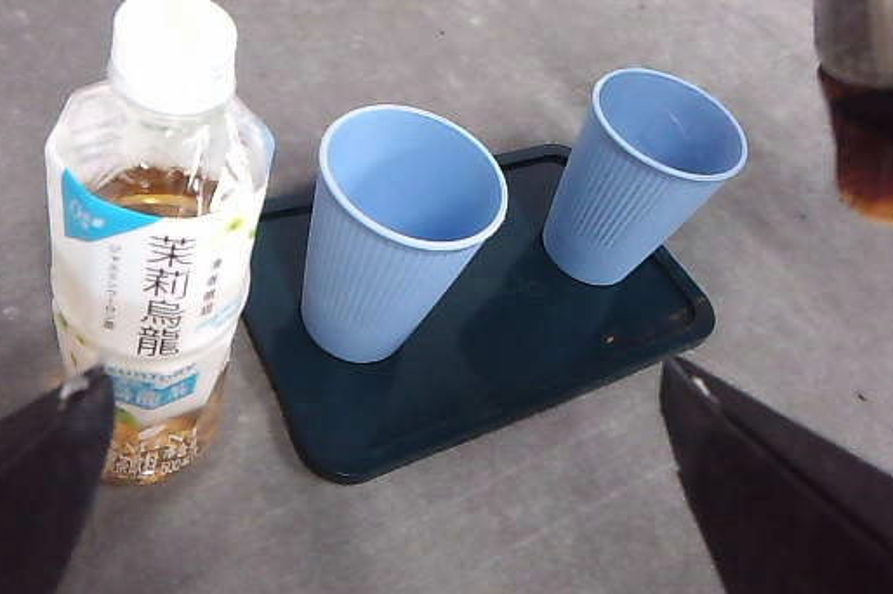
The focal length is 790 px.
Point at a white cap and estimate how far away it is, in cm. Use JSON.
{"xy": [174, 39], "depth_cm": 19.7}
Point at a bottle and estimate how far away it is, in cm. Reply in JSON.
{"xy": [158, 158], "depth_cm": 21.0}
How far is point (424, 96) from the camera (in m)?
0.563
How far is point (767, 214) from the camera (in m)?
0.568
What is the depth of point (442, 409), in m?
0.386
